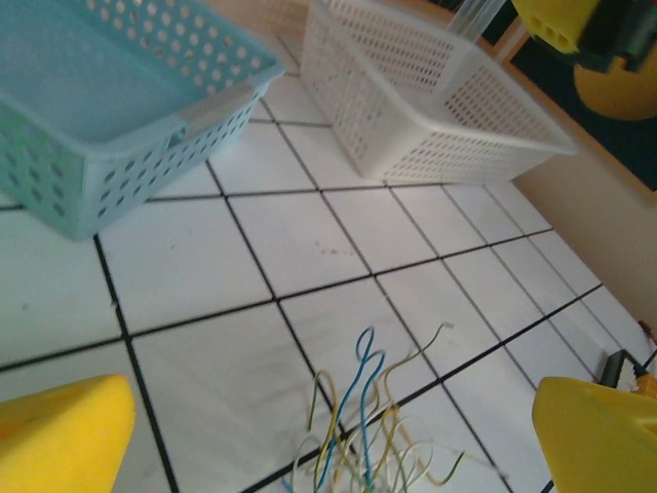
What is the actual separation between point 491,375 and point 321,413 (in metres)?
0.170

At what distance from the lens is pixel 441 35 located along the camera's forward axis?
1.963ft

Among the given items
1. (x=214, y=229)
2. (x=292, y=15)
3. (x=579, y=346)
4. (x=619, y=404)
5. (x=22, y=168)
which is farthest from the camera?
(x=292, y=15)

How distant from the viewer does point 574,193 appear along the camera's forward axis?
635 mm

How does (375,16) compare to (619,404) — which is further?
(375,16)

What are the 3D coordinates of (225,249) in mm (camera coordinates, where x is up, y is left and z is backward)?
(0, 74, -295)

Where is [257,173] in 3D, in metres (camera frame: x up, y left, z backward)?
(0.068, 0.062, -0.365)

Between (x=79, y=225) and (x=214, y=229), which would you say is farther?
(x=214, y=229)

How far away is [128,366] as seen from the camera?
0.708 feet

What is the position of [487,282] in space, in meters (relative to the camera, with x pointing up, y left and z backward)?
(-0.036, -0.170, -0.428)

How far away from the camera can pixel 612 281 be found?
1.992 feet

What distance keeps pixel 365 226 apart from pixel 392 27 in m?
0.325

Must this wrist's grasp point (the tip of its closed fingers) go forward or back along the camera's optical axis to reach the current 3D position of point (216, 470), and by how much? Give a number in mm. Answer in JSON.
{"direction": "forward", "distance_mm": 111}

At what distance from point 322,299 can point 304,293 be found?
0.015m

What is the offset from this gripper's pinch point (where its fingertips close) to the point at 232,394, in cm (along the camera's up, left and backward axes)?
(-5.0, 5.5, -13.8)

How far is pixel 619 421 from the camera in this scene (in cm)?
7.0

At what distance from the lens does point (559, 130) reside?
0.548 m

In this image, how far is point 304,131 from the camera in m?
0.446

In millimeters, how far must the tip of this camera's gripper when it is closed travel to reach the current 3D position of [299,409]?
165

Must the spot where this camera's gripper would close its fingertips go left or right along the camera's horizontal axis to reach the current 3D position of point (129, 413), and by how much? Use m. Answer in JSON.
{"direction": "left", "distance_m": 0.047}

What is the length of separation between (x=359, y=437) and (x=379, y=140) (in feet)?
0.866

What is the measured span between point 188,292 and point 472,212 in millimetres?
380

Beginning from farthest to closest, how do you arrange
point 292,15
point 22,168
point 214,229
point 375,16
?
1. point 292,15
2. point 375,16
3. point 214,229
4. point 22,168

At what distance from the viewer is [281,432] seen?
0.232 m

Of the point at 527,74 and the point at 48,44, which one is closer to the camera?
the point at 48,44

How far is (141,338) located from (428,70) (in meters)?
0.588

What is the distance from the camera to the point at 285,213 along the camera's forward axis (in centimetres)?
34.9
